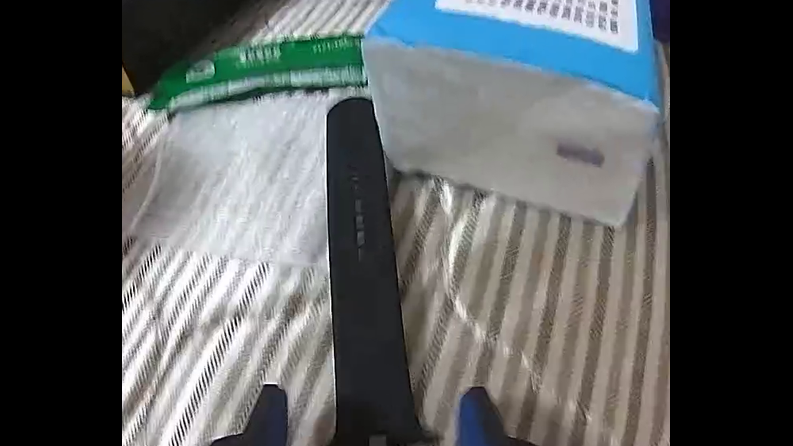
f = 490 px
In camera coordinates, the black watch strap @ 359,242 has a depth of 15.7 cm.
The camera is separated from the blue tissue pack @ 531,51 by 12.7 cm.
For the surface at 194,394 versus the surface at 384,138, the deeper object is the surface at 384,138.
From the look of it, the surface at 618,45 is 12.8 cm from the camera.
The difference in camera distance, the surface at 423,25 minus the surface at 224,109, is -8.1 cm.
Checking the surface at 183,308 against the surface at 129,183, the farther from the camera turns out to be the surface at 129,183.
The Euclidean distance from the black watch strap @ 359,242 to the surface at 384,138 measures 3.9 cm.
